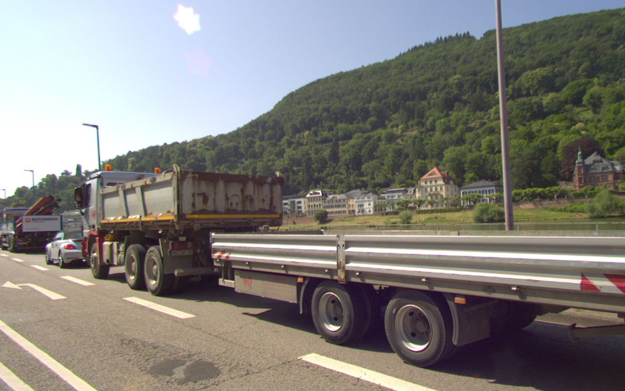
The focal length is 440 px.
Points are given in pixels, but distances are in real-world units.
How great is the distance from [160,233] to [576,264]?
8065 mm

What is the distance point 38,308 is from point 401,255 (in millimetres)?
7600

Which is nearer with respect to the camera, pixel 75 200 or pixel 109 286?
pixel 109 286

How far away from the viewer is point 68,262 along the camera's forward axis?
54.2 ft

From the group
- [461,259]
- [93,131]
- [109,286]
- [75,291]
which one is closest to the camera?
[461,259]

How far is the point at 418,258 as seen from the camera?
14.0 ft

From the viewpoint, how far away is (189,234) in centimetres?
936

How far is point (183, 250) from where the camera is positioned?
30.3 feet

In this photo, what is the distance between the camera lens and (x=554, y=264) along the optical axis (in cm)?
328

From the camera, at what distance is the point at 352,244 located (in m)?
8.48

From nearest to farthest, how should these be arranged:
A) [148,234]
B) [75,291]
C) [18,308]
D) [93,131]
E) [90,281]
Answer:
[18,308] < [148,234] < [75,291] < [90,281] < [93,131]

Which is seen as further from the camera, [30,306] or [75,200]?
[75,200]

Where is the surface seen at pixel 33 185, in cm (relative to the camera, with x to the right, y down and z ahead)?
(-2818, -91, 4588)

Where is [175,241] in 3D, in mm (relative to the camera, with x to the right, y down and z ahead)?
(-2929, 979, 9470)

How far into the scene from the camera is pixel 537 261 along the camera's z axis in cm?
337

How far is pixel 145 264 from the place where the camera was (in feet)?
32.4

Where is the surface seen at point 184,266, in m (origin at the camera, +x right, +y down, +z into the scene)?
(-2.70, 1.48, 9.35)

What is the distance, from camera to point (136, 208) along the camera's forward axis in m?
10.3

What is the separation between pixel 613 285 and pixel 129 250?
10017 millimetres

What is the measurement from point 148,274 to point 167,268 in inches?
36.2

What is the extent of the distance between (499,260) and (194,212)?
21.2 feet

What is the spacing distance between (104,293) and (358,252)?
8042 mm

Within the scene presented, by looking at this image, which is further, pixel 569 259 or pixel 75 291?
pixel 75 291
